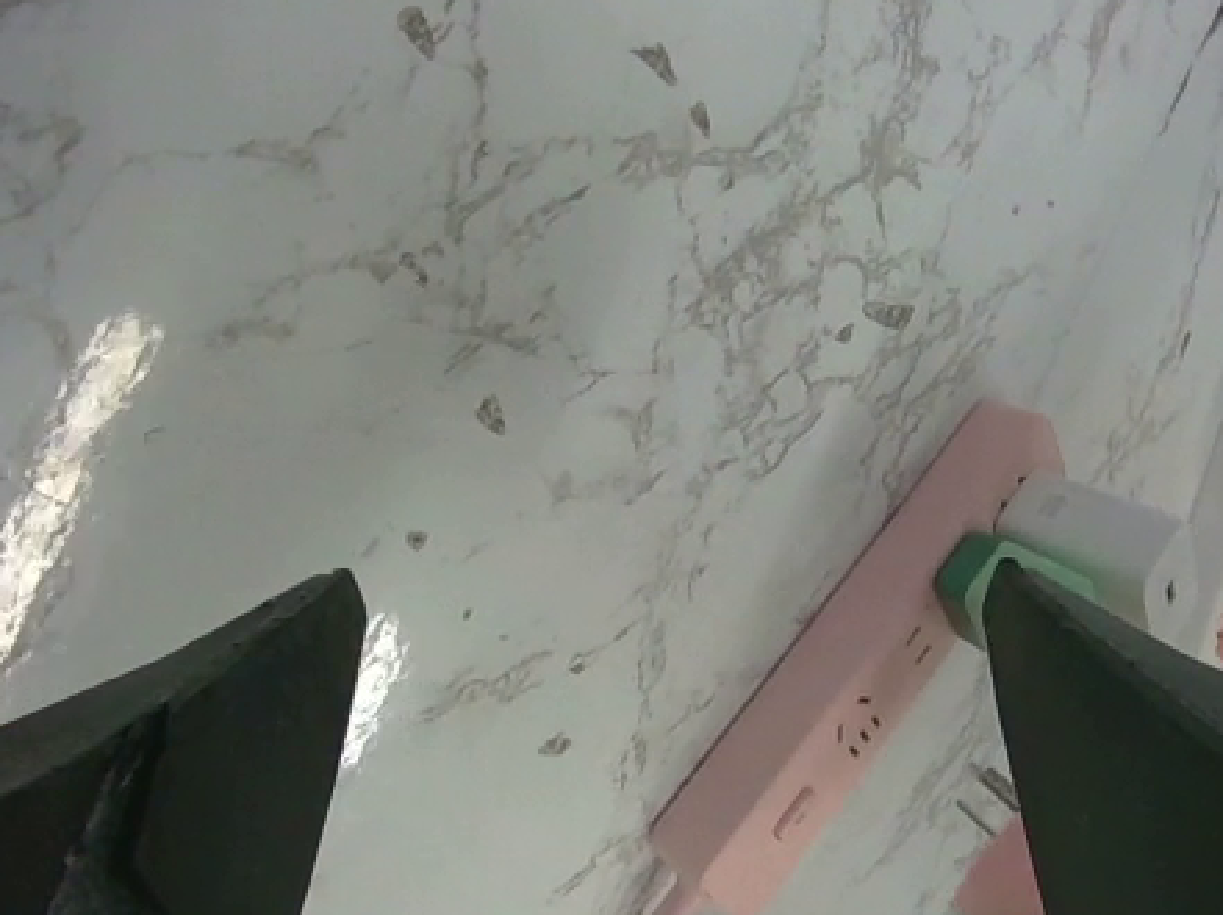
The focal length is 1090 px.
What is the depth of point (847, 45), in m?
0.30
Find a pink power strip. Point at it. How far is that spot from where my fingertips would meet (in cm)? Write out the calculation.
Where the fingertips would meet: at (669, 597), depth ≈ 14.9 cm
Pink power strip: at (736, 830), depth ≈ 33.4 cm
Forward = object depth - fingertip depth = 33.4 - 14.9 = 18.5 cm
Right of the fingertips ≈ 1.8 cm
Down from the fingertips ≈ 9.5 cm
Total distance = √(forward² + right² + down²) = √(18.5² + 1.8² + 9.5²) = 20.9 cm
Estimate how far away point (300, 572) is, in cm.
23.5
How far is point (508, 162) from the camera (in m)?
0.24
